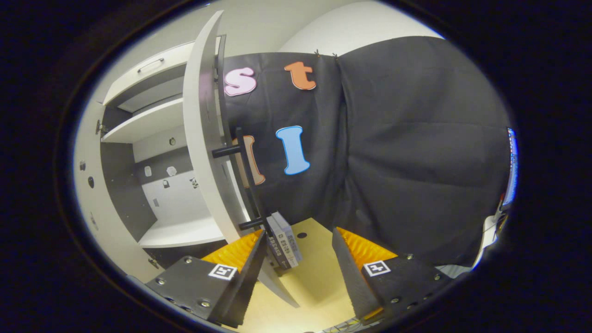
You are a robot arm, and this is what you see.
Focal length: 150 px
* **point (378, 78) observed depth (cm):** 61
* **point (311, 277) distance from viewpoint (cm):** 50
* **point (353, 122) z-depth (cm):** 90
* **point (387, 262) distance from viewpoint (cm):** 6
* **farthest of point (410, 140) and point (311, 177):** point (311, 177)
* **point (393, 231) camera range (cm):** 80
